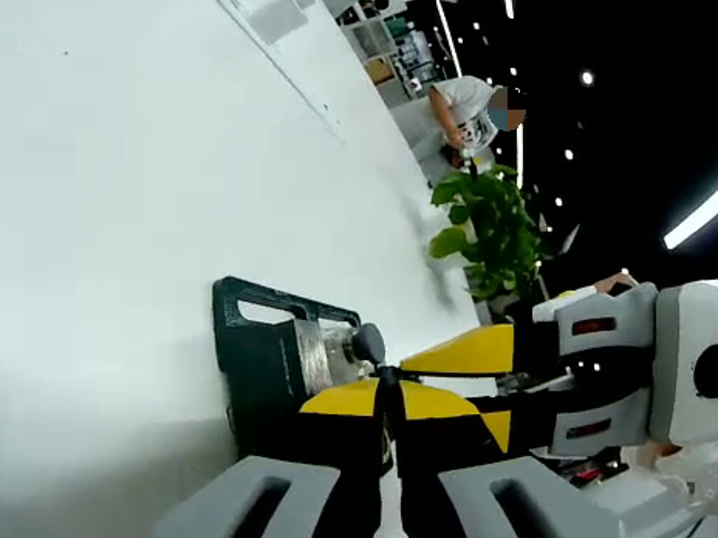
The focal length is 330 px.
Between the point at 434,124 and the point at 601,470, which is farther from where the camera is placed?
the point at 601,470

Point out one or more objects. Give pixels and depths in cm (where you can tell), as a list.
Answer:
- small dark rubber stopper [369,340]: 13.8 cm
- clear glass vial [341,356]

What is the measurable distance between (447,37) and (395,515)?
22.594 feet

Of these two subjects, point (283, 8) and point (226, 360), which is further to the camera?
point (283, 8)

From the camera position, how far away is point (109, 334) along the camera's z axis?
0.294ft

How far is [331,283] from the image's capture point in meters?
0.27

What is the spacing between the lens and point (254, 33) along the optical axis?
0.834 ft

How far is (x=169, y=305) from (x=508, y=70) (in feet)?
20.63

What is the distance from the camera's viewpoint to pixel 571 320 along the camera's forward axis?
12.4 centimetres

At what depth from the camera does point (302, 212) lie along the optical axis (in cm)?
26.2

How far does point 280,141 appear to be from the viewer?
261 mm

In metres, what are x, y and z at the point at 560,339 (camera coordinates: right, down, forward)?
(0.089, 0.033, 0.123)

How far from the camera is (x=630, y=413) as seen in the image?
0.10 metres

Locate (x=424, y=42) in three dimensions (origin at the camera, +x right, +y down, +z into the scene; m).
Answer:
(1.190, -4.310, 5.068)

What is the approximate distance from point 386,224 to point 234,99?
0.34 meters

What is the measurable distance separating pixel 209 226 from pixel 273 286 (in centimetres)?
5.6

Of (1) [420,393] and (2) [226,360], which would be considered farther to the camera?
(2) [226,360]

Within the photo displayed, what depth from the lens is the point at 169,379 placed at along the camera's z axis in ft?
0.35
